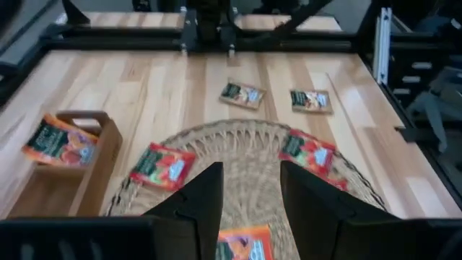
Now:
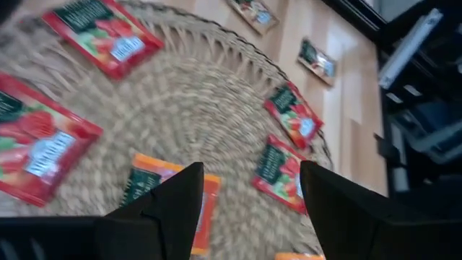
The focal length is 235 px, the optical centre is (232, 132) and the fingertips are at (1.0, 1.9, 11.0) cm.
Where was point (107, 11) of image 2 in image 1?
[158, 154]
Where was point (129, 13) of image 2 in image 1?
[169, 148]
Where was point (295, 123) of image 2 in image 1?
[310, 158]
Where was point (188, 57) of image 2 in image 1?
[214, 153]
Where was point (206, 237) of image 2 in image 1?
out of view
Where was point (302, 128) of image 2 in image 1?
[317, 159]
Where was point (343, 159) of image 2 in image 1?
[372, 163]
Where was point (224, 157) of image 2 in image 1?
[266, 209]
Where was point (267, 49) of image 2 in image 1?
[265, 115]
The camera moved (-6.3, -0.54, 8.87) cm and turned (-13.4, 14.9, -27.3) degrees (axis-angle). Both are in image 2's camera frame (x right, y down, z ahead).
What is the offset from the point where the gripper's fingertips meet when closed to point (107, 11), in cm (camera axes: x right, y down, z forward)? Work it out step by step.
Match in image 1: (158, 154)
Lens distortion: small
Corrected for the turn = (158, 154) rotated by (13.4, -14.9, 27.3) degrees = (94, 41)
Parallax in y = 41 - 11 = 30 px
Pixels from centre = 41 - 132 = -91 px
Depth = (focal length · move down - pixels from centre · move ahead) / parallax = (235 · (-0.54) - (-91) · 8.87) / 30 = (-126.9 - (-807.17)) / 30 = 680.27 / 30 = 22.7 cm
Right of the camera ≈ -12.2 cm
Down from the camera ≈ -11.9 cm
Offset = (right, down, depth) - fingertips = (-12.2, -11.9, 22.7) - (1.0, 1.9, 11.0) = (-13.2, -13.8, 11.7) cm
Between the fingers? no
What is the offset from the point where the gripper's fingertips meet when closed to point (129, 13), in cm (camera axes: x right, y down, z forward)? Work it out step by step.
Match in image 1: (169, 148)
Lens distortion: small
Corrected for the turn = (169, 148) rotated by (13.4, -14.9, 27.3) degrees = (110, 42)
Parallax in y = 42 - 13 = 29 px
Pixels from centre = 42 - 132 = -90 px
Depth = (focal length · move down - pixels from centre · move ahead) / parallax = (235 · (-0.54) - (-90) · 8.87) / 29 = (-126.9 - (-798.3)) / 29 = 671.4 / 29 = 23.2 cm
Right of the camera ≈ -10.3 cm
Down from the camera ≈ -12.0 cm
Offset = (right, down, depth) - fingertips = (-10.3, -12.0, 23.2) - (1.0, 1.9, 11.0) = (-11.3, -13.9, 12.2) cm
Between the fingers? no
